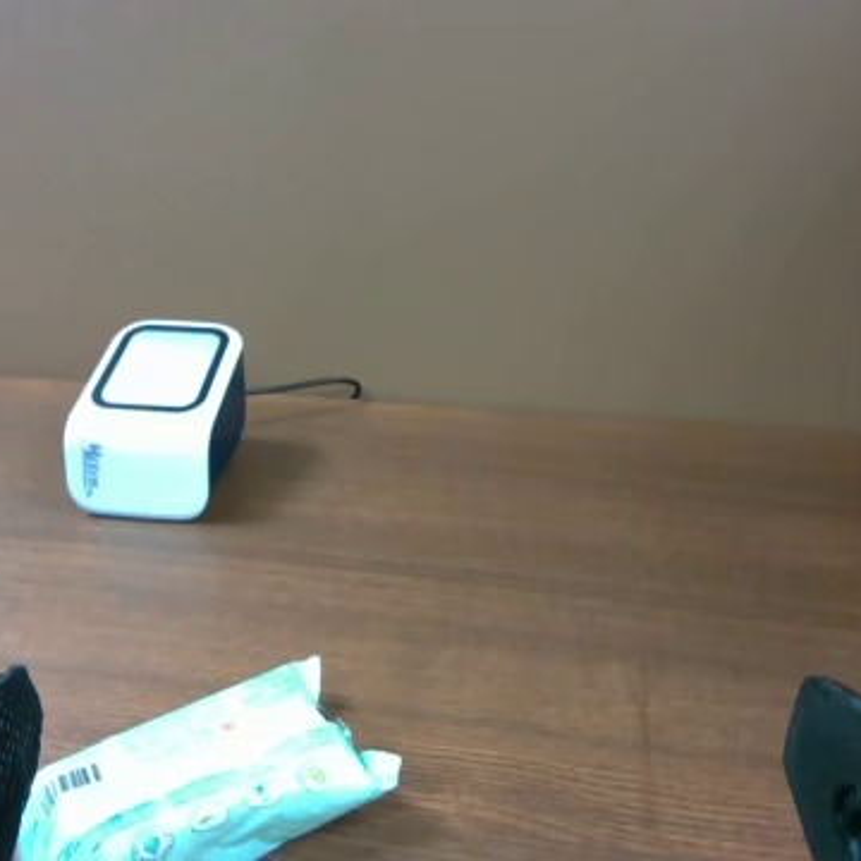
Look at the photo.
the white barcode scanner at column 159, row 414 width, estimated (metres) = 0.10
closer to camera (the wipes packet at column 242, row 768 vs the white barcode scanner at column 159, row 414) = wipes packet
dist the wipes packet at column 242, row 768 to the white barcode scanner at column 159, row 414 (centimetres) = 24
